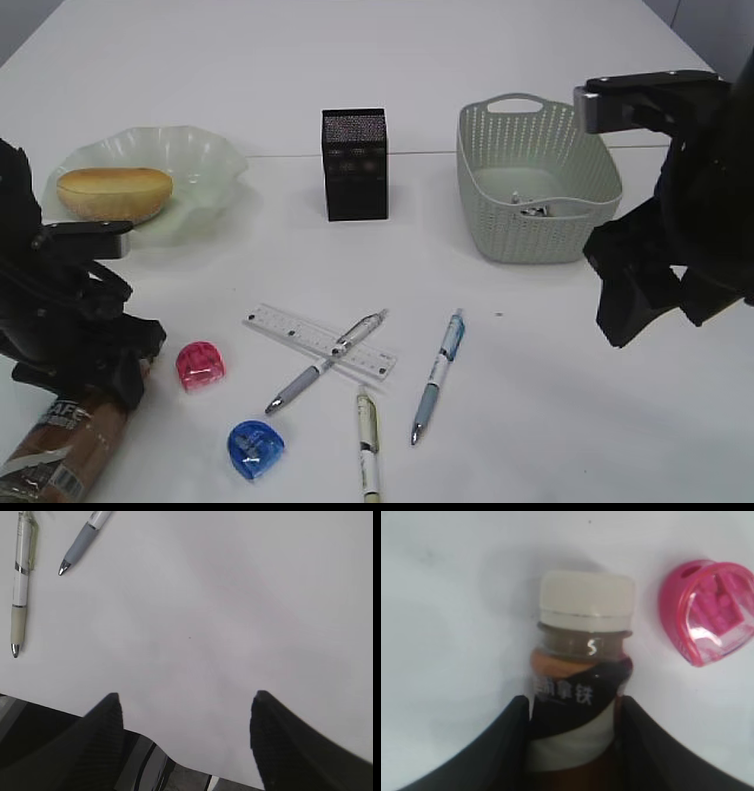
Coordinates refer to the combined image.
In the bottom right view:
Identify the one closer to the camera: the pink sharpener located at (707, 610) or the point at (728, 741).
the pink sharpener located at (707, 610)
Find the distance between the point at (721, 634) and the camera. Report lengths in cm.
11.7 cm
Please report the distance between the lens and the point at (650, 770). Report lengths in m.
0.075 m
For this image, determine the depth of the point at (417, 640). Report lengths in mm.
117 mm
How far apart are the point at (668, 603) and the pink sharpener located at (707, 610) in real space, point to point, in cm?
1.5 cm
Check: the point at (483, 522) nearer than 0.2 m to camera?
yes
